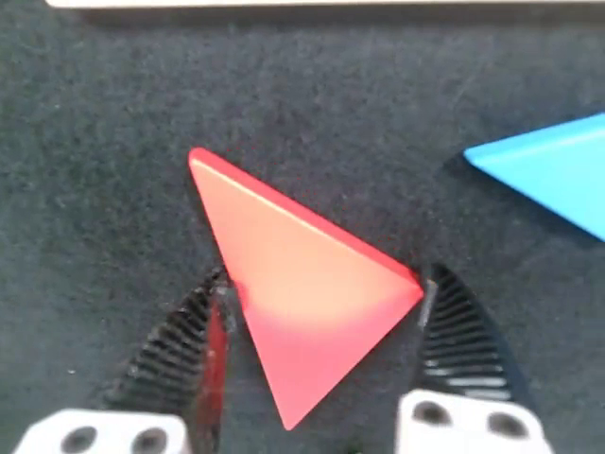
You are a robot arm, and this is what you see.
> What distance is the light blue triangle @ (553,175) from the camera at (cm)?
approximately 10.0cm
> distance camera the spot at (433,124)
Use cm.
approximately 10.4cm
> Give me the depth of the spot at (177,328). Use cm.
approximately 9.6cm
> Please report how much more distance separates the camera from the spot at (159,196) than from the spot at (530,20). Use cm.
approximately 2.0cm
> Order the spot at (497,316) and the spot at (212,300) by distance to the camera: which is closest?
the spot at (212,300)
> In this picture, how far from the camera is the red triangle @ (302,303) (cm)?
approximately 11.8cm
